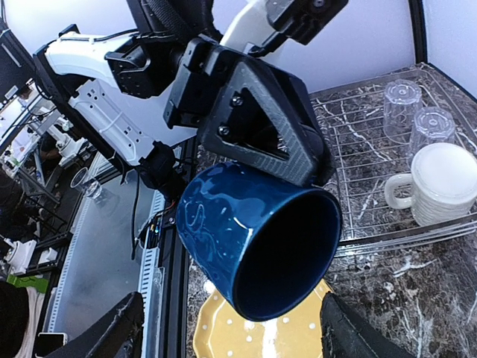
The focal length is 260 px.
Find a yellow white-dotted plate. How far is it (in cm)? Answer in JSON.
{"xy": [224, 335], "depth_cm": 29.6}
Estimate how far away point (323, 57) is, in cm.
58.9
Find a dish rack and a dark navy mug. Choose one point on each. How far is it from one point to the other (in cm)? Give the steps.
Dish rack: pixel (348, 111), depth ≈ 53.6 cm
Dark navy mug: pixel (256, 231), depth ≈ 11.5 cm
Difference across the image ≈ 31.6 cm
Depth difference = 53.6 - 11.5 = 42.1 cm
Total distance = sqrt(difference across the image^2 + depth difference^2) = sqrt(31.6^2 + 42.1^2) = 52.6 cm
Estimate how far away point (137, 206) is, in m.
0.665
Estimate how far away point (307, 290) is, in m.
0.159
